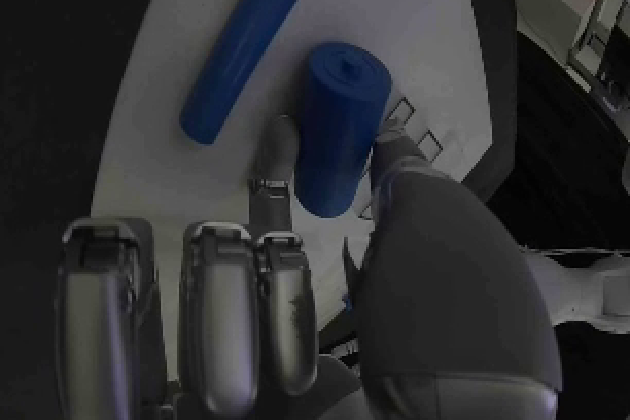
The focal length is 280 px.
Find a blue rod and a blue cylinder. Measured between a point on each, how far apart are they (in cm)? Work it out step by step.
Blue rod: pixel (237, 52), depth: about 8.1 cm
Blue cylinder: pixel (336, 128), depth: about 10.2 cm
Offset in the image plane: about 3.6 cm
Depth offset = 10.2 - 8.1 = 2.1 cm
Total distance = sqrt(offset in the image plane^2 + depth offset^2) = sqrt(3.6^2 + 2.1^2) = 4.2 cm
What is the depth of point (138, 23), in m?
0.068
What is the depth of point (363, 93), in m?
0.096
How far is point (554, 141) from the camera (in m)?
0.958
